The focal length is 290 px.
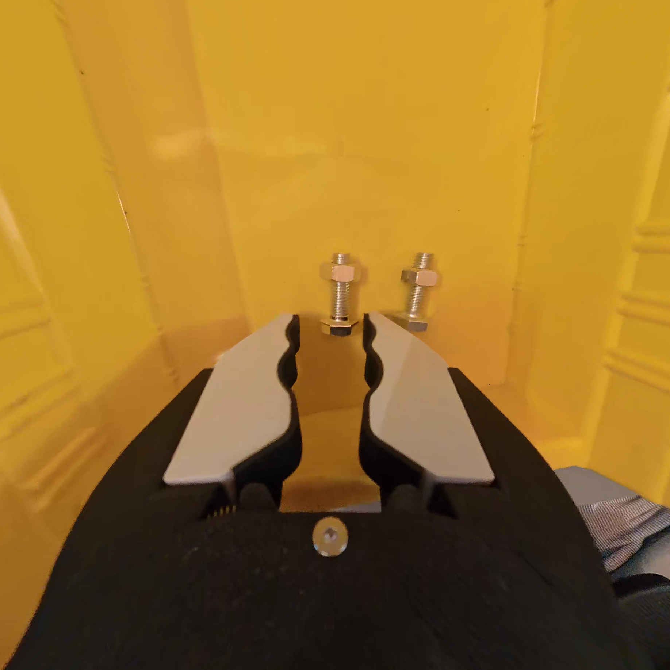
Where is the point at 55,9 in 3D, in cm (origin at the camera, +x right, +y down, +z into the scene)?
(-9.7, -11.2, 10.2)

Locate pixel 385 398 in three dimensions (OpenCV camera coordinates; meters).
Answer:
(0.014, 0.018, 0.082)

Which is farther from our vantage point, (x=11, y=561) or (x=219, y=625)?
(x=11, y=561)

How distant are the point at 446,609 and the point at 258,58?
170 millimetres

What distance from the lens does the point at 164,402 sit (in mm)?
143

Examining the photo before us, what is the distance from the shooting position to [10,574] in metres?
0.072

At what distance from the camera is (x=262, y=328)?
0.112m

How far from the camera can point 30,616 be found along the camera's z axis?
0.252 feet

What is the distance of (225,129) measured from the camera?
0.121 m

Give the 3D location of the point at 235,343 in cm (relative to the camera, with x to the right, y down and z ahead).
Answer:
(-5.1, 0.4, 15.0)

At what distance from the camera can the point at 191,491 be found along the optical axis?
0.061 meters

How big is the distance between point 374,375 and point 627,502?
0.480 m

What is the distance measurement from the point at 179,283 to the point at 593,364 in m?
0.186

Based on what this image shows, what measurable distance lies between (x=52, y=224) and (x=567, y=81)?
19.4cm

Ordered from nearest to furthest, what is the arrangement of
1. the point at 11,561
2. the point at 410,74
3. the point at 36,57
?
the point at 11,561 < the point at 36,57 < the point at 410,74

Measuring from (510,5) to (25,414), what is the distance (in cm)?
22.1

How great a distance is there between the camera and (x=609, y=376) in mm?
120

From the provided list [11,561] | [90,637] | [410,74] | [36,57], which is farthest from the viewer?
[410,74]

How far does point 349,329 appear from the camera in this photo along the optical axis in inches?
5.38

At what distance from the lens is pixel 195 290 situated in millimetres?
139

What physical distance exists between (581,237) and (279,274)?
130 mm

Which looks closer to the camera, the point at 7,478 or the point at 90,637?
the point at 90,637

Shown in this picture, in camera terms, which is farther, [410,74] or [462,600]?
[410,74]
